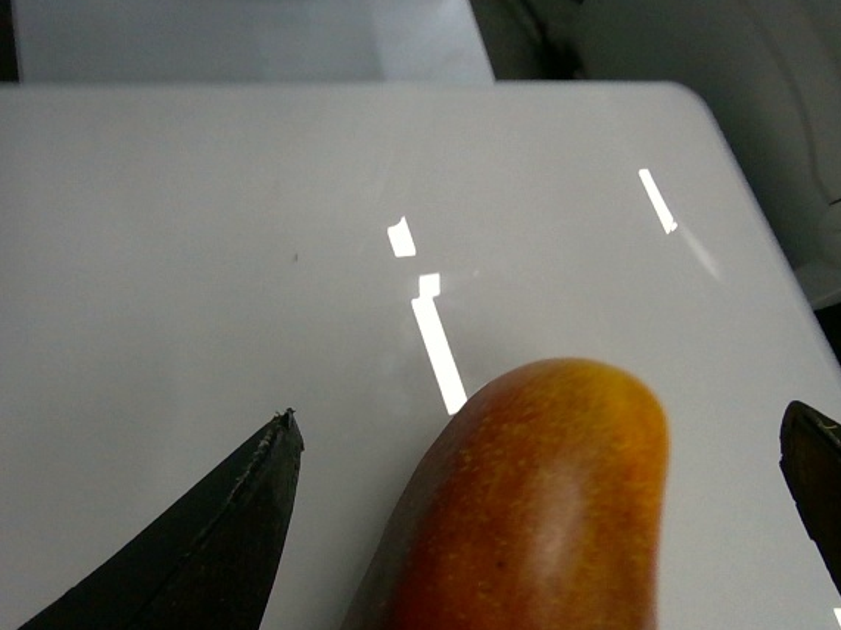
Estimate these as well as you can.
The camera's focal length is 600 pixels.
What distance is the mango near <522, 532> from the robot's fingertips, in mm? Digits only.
29

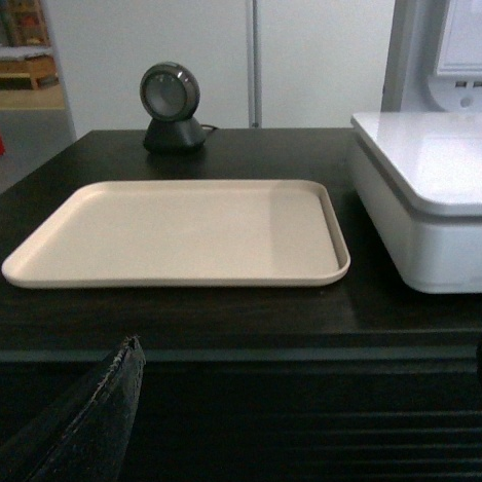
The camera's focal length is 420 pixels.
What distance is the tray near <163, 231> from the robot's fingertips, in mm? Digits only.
362

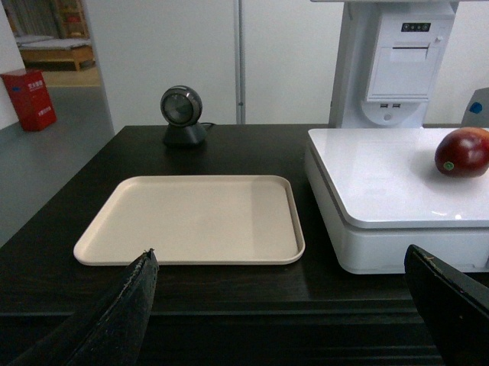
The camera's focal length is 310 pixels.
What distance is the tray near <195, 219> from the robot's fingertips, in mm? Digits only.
386

